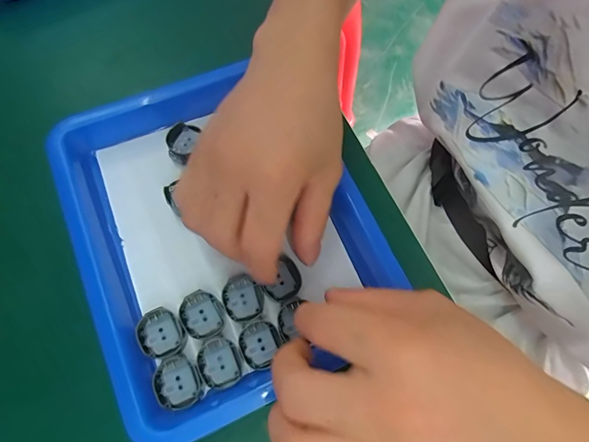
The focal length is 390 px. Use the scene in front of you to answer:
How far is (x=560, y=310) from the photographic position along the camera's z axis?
24.6cm

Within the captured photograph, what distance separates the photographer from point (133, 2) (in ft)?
1.170

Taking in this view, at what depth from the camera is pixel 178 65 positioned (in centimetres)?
42.3

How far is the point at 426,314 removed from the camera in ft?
0.589

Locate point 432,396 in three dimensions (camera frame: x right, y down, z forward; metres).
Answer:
(0.055, 0.070, 0.154)

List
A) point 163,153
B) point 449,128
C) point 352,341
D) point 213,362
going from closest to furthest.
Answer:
point 352,341, point 213,362, point 163,153, point 449,128

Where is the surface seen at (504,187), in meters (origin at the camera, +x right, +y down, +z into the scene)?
(0.144, -0.023, 0.266)

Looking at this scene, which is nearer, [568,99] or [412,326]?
[412,326]

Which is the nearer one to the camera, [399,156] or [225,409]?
[225,409]

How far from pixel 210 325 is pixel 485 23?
26.8 centimetres

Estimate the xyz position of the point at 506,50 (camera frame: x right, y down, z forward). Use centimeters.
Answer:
(13.7, -11.0, 25.1)

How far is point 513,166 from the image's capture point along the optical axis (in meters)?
0.264

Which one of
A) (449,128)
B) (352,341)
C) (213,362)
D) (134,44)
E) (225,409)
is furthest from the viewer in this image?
(134,44)

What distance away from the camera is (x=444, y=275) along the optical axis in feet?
1.175

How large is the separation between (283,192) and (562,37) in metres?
0.175

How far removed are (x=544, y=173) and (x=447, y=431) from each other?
17.8cm

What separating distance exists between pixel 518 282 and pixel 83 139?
1.042 ft

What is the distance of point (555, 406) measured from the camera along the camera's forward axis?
0.177 metres

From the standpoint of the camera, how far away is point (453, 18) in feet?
0.987

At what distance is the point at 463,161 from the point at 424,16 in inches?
48.63

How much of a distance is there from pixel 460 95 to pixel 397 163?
116 mm

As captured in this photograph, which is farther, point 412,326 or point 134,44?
point 134,44

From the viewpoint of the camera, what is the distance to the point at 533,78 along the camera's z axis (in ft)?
0.783
